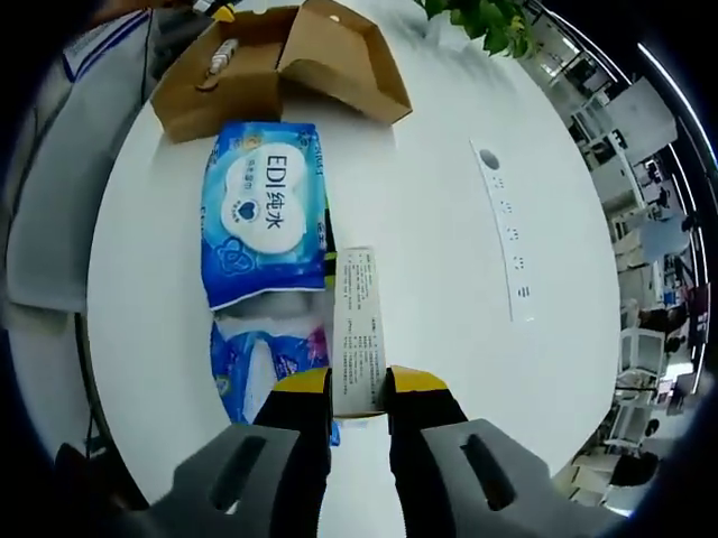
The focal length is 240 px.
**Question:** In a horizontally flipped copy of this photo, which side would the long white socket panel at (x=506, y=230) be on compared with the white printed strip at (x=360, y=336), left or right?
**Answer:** left

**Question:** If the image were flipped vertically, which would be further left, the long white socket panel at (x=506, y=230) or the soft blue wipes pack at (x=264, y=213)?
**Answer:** the soft blue wipes pack

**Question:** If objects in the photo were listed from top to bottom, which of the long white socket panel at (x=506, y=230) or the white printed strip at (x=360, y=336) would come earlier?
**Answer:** the long white socket panel

